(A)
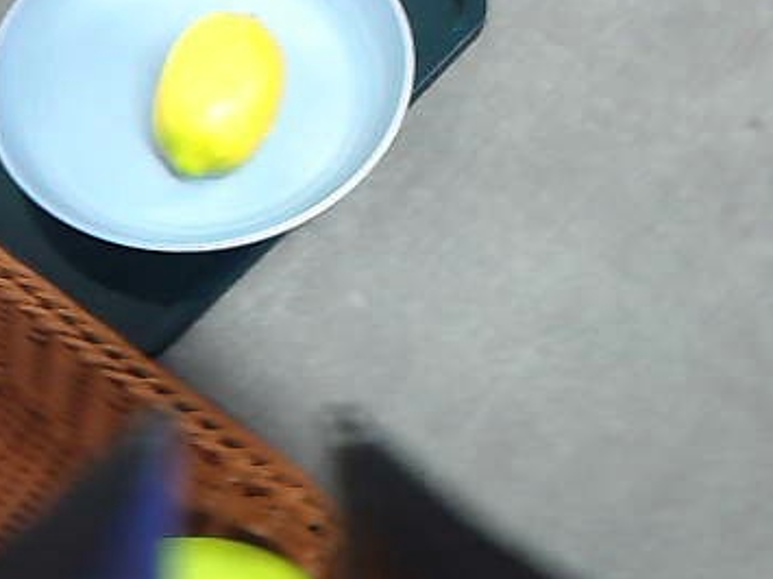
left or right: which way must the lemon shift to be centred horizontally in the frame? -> right
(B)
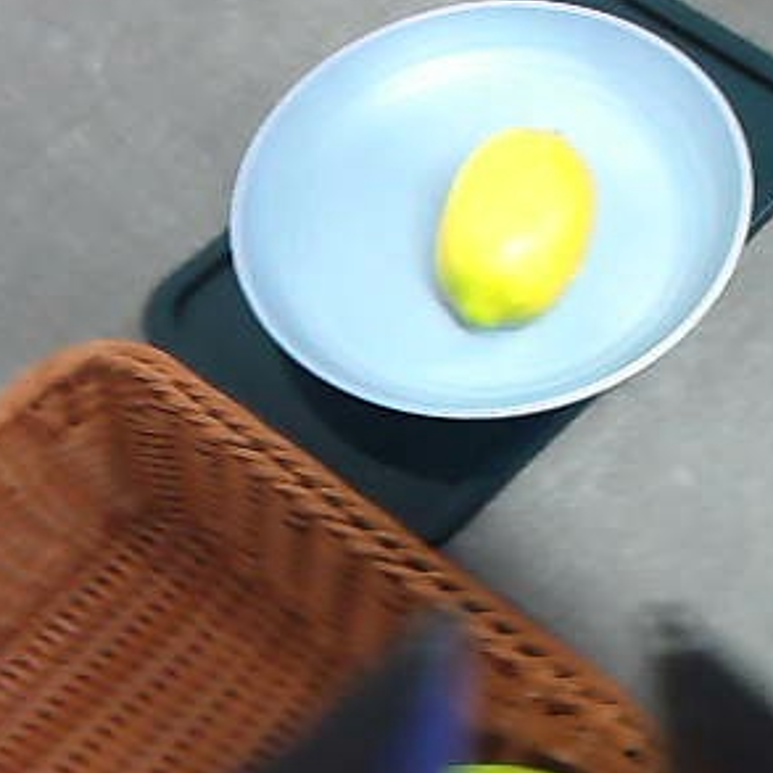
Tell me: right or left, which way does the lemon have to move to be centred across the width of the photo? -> left
